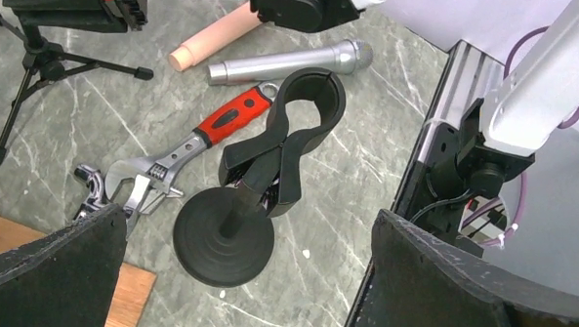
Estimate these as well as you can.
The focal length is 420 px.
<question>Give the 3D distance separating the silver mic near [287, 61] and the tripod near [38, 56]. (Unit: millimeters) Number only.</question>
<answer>292</answer>
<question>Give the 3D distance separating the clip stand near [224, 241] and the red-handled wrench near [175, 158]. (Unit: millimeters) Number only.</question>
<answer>110</answer>
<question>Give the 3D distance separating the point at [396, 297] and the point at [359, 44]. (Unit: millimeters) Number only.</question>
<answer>515</answer>
